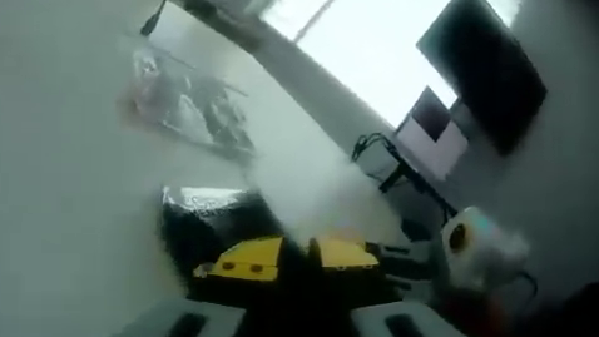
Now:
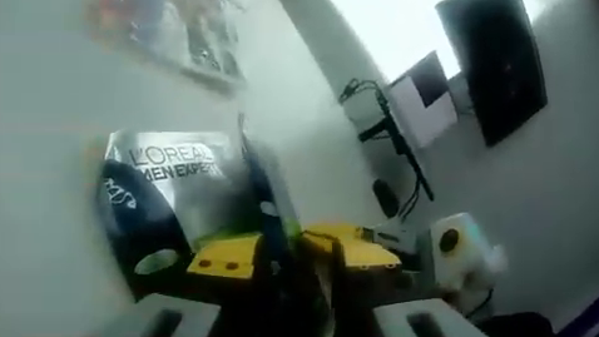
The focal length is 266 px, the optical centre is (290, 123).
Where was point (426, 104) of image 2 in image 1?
[435, 138]
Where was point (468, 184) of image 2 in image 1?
[495, 199]
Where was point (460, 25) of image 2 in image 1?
[442, 53]
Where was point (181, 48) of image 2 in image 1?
[201, 129]
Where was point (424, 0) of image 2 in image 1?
[408, 43]
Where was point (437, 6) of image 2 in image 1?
[418, 44]
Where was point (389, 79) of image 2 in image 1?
[393, 126]
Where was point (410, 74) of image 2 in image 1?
[411, 115]
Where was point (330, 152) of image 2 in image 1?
[350, 201]
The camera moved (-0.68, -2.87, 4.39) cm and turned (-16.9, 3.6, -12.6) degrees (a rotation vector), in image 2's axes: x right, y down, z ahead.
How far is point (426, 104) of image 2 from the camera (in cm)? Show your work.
Same point in image 1: (435, 138)
Lens distortion: too large to triangulate
Depth by eye ≈ 90.0 cm
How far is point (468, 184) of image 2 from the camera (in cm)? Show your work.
Same point in image 1: (495, 199)
Lens distortion: too large to triangulate
Depth by eye ≈ 85.1 cm
